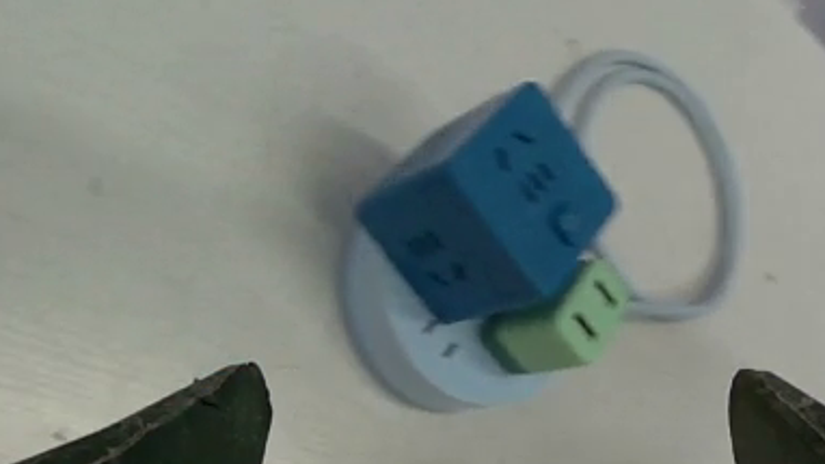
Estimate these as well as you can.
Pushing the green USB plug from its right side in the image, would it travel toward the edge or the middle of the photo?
the middle
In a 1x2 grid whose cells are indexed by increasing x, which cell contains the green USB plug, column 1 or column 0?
column 1
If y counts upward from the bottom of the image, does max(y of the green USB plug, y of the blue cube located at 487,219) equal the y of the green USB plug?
no
